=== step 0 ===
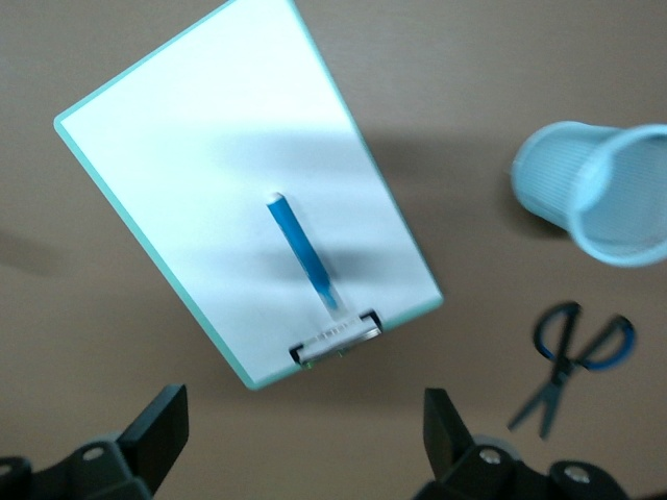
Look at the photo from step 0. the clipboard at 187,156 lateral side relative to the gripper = left
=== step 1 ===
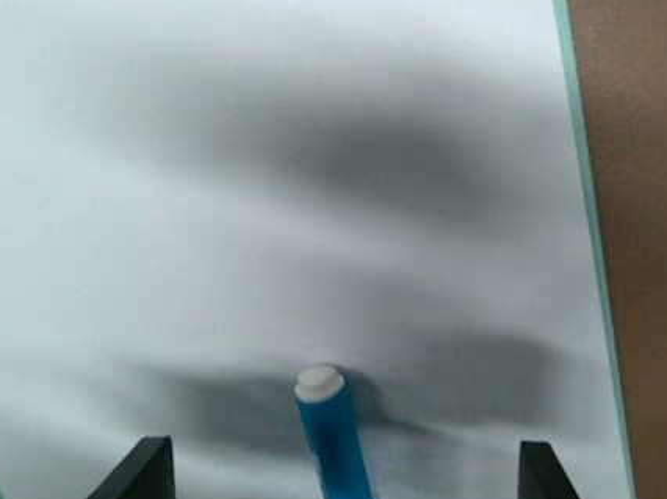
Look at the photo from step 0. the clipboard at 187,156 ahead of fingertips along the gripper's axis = 20 cm
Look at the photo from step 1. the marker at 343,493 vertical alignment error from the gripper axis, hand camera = 2 cm down
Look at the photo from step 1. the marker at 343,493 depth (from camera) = 19 cm
